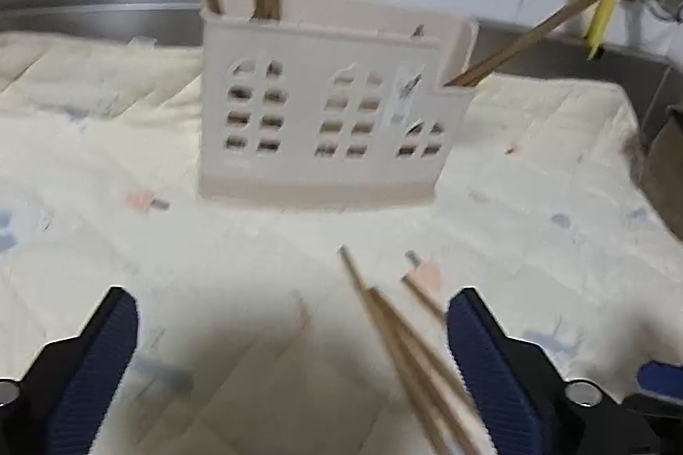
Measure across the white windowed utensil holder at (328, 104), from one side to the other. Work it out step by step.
Real size ≈ 15.3 cm
Opposite edges: (329, 206), (342, 0)
Size in pixels = √((342 − 329)² + (206 − 0)²) = 206 px
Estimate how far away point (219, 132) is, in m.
0.321
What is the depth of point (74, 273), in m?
0.279
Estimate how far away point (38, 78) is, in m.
0.342
